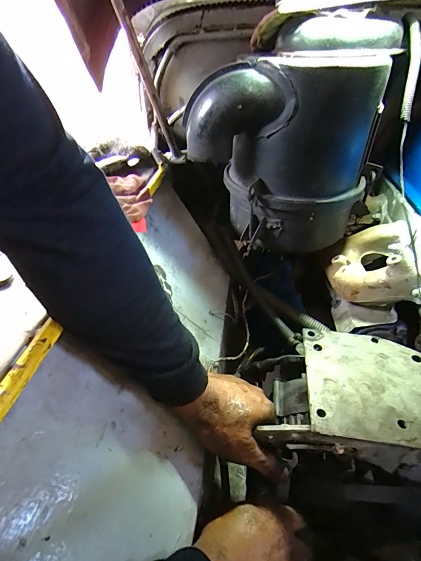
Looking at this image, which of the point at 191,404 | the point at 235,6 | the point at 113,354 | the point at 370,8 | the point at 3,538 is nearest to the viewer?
the point at 3,538

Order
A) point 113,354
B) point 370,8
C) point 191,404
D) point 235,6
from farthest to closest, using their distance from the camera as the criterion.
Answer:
1. point 235,6
2. point 370,8
3. point 191,404
4. point 113,354

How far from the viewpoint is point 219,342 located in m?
0.49

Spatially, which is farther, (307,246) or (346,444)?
(307,246)

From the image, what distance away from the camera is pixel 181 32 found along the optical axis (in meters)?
0.58

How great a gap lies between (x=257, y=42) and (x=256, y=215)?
24.8 cm

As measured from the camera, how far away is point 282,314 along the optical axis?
57.1 centimetres

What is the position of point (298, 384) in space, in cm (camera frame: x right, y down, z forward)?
(12.2, 14.4, 45.0)

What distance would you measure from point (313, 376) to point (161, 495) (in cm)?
19.7

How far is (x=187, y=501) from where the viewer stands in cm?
32.3

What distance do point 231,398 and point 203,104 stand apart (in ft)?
1.16

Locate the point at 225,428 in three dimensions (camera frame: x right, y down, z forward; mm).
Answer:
(16, 152, 334)

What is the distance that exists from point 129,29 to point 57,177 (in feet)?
0.86

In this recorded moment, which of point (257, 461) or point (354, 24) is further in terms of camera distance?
point (354, 24)

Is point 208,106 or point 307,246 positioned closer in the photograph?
point 208,106

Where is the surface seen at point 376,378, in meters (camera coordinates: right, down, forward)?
(0.186, 0.111, 0.367)

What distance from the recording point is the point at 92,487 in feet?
0.85

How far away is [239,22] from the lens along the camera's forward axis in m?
0.57

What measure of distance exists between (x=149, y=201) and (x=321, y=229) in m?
0.26

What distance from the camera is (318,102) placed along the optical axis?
410 millimetres

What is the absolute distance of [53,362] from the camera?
0.29m

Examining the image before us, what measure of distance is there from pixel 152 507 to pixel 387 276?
0.40 meters

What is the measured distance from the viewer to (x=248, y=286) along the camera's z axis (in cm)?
58.8
